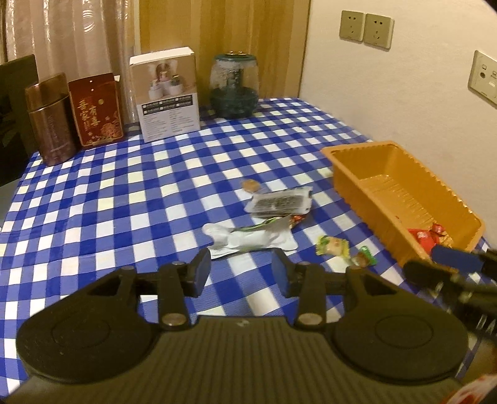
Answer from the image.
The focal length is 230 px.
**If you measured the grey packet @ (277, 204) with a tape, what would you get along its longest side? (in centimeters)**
Around 9.3 centimeters, longest side.

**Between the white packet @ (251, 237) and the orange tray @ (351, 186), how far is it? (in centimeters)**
Roughly 17.2 centimeters.

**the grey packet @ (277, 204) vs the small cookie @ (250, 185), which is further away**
It's the small cookie.

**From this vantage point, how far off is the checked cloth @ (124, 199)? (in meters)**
It's about 0.343 meters away.

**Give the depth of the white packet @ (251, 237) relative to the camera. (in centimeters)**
Depth: 27.4 centimeters.

